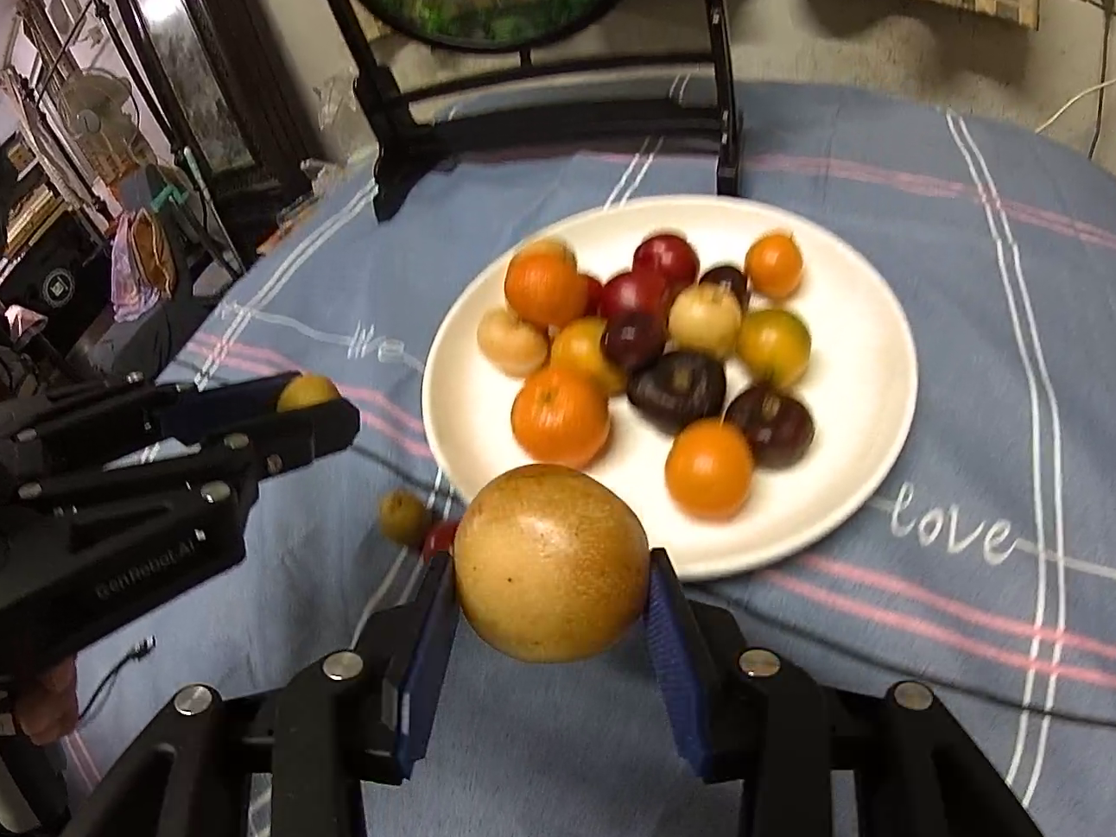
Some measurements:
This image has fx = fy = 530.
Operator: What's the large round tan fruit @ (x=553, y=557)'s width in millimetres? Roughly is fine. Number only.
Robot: 41
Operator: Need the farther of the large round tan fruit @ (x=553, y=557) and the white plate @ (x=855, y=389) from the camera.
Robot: white plate
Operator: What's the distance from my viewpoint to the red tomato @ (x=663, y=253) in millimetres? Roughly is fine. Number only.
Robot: 286
